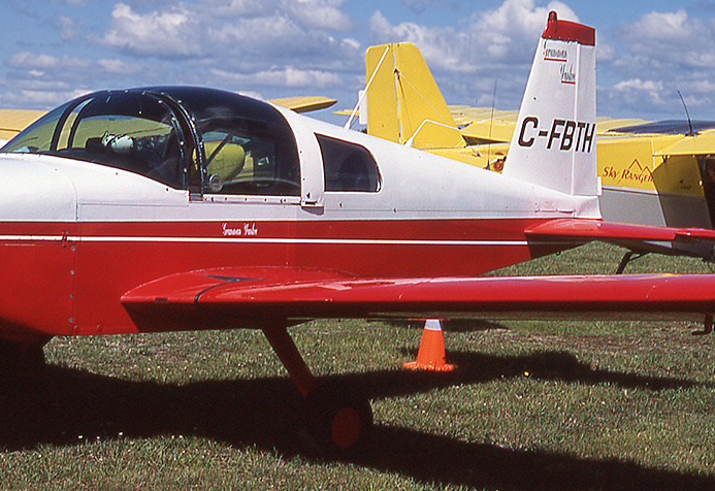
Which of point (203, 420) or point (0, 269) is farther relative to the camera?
point (203, 420)

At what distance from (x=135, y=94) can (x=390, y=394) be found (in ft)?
10.2

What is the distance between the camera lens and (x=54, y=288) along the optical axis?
565 centimetres

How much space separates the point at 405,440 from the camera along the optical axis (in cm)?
655

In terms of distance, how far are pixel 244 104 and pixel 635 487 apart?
129 inches

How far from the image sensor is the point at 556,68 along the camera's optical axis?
9077mm

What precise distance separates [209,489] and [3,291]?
5.17 ft

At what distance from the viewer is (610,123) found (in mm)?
22086

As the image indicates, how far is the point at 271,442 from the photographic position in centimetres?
638

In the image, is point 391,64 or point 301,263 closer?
point 301,263

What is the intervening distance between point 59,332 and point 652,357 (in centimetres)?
607

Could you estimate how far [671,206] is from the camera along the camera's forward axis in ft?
45.9

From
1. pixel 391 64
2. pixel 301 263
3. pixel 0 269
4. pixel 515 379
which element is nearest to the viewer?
pixel 0 269

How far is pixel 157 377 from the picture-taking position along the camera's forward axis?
825cm

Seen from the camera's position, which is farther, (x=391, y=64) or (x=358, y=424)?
(x=391, y=64)

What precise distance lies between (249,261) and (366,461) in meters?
1.44

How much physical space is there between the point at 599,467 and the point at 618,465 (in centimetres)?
13

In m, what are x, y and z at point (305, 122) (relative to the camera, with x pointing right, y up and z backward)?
(-0.35, 0.82, -6.75)

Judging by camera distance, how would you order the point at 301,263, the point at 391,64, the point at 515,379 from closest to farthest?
the point at 301,263 → the point at 515,379 → the point at 391,64

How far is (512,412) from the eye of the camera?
289 inches

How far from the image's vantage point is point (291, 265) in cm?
657

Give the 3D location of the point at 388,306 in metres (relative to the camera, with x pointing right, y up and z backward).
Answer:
(0.16, -0.32, -5.21)

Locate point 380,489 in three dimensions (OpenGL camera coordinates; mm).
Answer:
(122, -1316, -5432)
